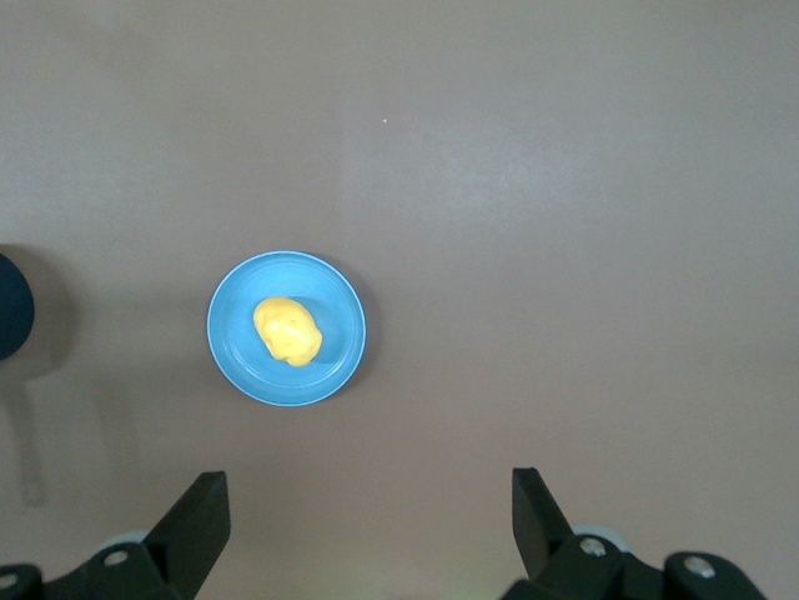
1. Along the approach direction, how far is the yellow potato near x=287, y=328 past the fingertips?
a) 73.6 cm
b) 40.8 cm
b)
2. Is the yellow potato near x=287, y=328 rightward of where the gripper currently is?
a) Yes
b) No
b)
